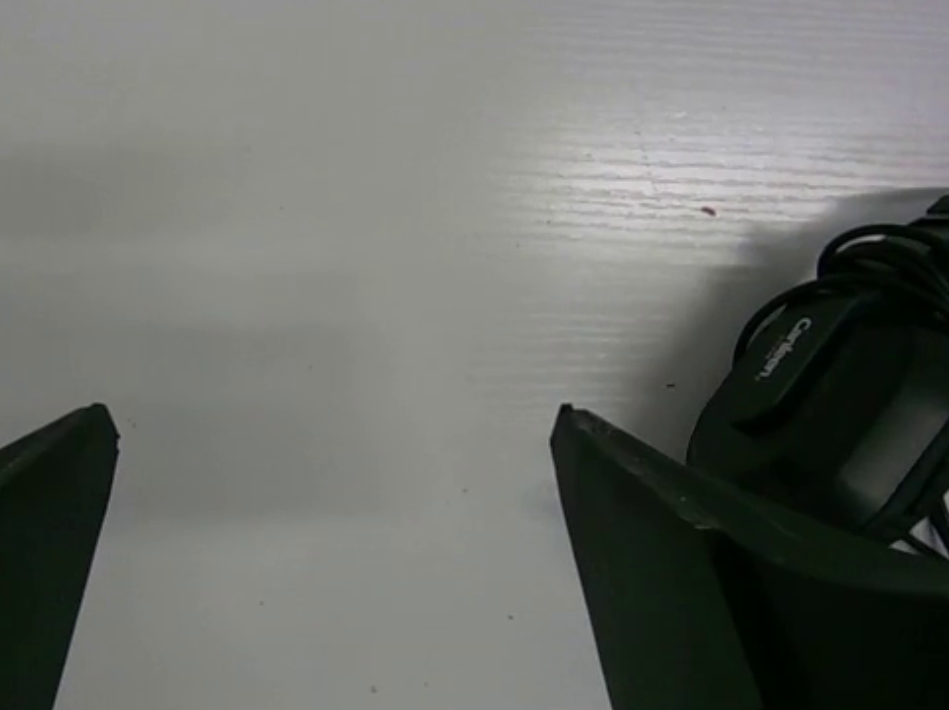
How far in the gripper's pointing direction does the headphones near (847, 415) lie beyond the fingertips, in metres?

About 0.031 m, forward only.

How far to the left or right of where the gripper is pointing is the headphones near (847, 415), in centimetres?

About 13.6 cm to the right, I think.

